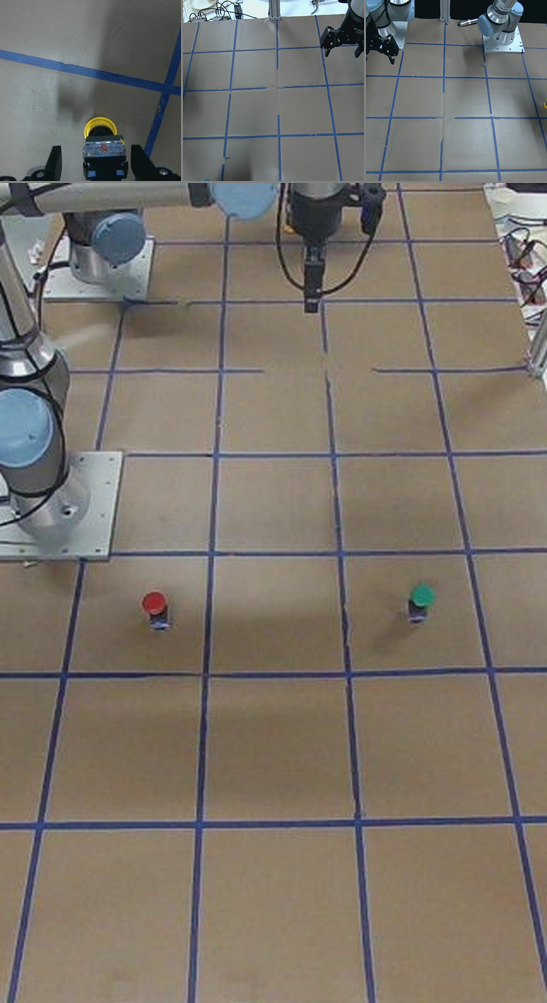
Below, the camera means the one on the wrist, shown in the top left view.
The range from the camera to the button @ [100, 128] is 19 centimetres.
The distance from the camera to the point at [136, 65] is 20 centimetres.
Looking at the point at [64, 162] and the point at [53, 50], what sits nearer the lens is the point at [53, 50].
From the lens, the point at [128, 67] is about 20 centimetres away.
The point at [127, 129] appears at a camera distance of 21 centimetres.
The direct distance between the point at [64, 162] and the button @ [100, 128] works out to 7 centimetres.
